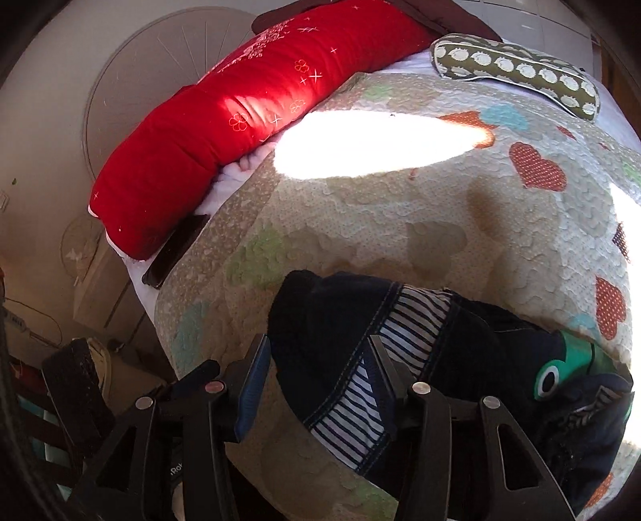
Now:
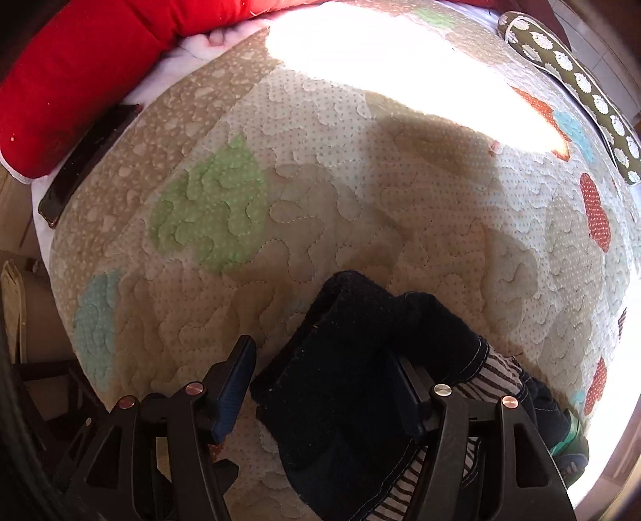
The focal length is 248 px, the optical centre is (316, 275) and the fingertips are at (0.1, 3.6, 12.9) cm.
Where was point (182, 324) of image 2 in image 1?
[244, 316]
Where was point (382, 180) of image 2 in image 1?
[339, 223]
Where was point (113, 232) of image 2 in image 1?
[205, 281]
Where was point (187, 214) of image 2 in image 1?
[246, 266]
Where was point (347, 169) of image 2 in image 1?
[321, 224]
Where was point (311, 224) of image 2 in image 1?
[306, 256]
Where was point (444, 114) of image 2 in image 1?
[375, 170]
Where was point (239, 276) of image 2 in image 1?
[273, 288]
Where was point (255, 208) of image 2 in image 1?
[280, 255]
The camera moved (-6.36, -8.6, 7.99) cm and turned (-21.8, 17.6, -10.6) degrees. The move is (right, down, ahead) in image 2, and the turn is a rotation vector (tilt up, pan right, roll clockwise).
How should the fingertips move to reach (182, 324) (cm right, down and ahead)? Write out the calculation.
In image 1: (244, 316)
Lens distortion: large, but it has little effect on this depth
With the camera's turn undone = (244, 316) rotated by (21.8, -17.6, 10.6) degrees = (148, 194)
Parallax in y = 194 − 324 = -130 px
Pixels from centre = 194 − 275 = -81 px
Depth = (focal length × move down − pixels from centre × move ahead) ÷ parallax = (248 × (-8.6) − (-81) × 7.99) ÷ (-130) = (-2132.8 − (-647.19)) ÷ (-130) = -1485.61 ÷ (-130) = 11.4 cm
Right of the camera ≈ -7.0 cm
Down from the camera ≈ 2.6 cm
From the fingertips = (right, down, depth) − fingertips = (-7.0, 2.6, 11.4) − (0.1, 3.6, 12.9) = (-7.1, -1.0, -1.5) cm
Between the fingers? no
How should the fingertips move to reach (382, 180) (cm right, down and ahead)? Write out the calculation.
In image 1: (339, 223)
Lens distortion: small
With the camera's turn undone = (339, 223) rotated by (21.8, -17.6, 10.6) degrees = (280, 107)
Parallax in x = 280 − 382 = -102 px
Pixels from centre = 280 − 316 = -36 px
Depth = (focal length × move right − pixels from centre × move ahead) ÷ parallax = (248 × (-6.36) − (-36) × 7.99) ÷ (-102) = (-1577.28 − (-287.64)) ÷ (-102) = -1289.64 ÷ (-102) = 12.6 cm
Right of the camera ≈ 3.6 cm
Down from the camera ≈ -5.3 cm
From the fingertips = (right, down, depth) − fingertips = (3.6, -5.3, 12.6) − (0.1, 3.6, 12.9) = (3.5, -8.9, -0.3) cm
Between the fingers? no
